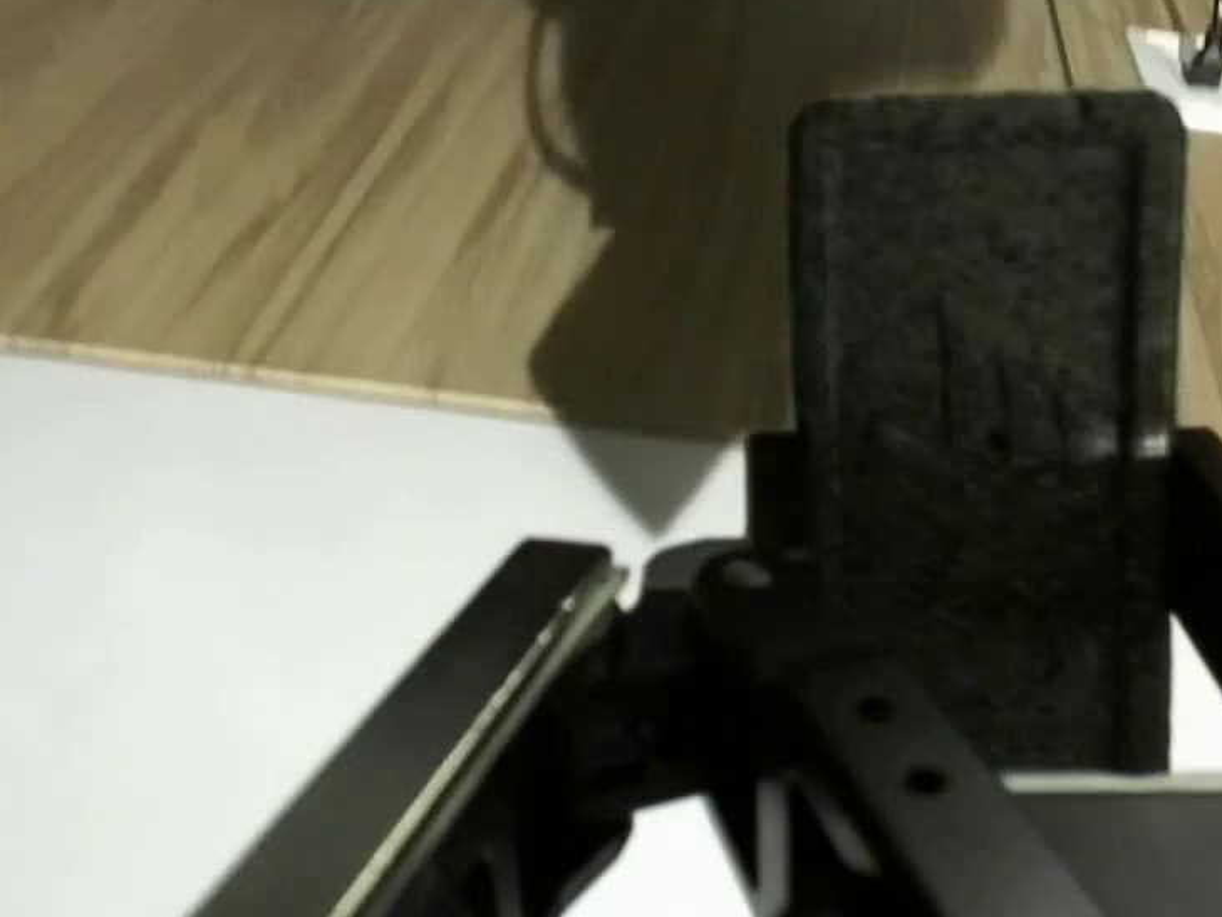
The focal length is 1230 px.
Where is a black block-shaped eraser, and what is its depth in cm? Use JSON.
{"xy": [989, 264], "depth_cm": 16.5}
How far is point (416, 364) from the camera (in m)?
0.57
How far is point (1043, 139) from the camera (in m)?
0.17
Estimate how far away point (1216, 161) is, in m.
0.78
